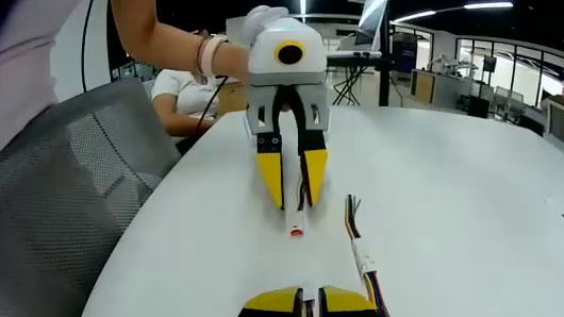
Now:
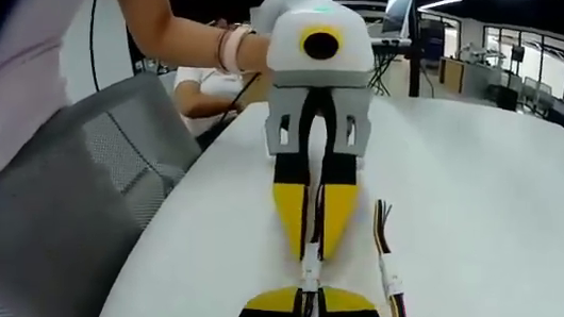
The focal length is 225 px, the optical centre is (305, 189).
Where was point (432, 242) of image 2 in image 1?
[403, 230]
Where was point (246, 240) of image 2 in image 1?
[227, 235]
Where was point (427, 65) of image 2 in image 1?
[398, 77]
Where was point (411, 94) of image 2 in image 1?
[381, 103]
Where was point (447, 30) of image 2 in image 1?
[420, 42]
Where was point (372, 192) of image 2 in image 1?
[344, 189]
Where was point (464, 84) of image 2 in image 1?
[435, 95]
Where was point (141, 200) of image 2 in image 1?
[122, 201]
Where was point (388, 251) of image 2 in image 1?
[359, 236]
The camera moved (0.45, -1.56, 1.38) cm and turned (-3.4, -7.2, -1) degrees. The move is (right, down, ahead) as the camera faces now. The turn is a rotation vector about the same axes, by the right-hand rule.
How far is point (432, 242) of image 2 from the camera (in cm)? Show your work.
Match in image 1: (403, 230)
Lens distortion: too large to triangulate
Depth by eye ≈ 16.2 cm
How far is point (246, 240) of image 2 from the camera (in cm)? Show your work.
Match in image 1: (227, 235)
Lens distortion: small
With the camera's turn undone = (227, 235) rotated by (3.4, 7.2, 1) degrees = (257, 219)
Shift in y = 219 − 240 = -21 px
Pixels from centre = 219 − 189 = 30 px
Depth = (focal length × move down − pixels from centre × move ahead) / shift = (225 × (-1.56) − 30 × 1.38) / (-21) = (-351 − 41.4) / (-21) = -392.4 / (-21) = 18.7 cm
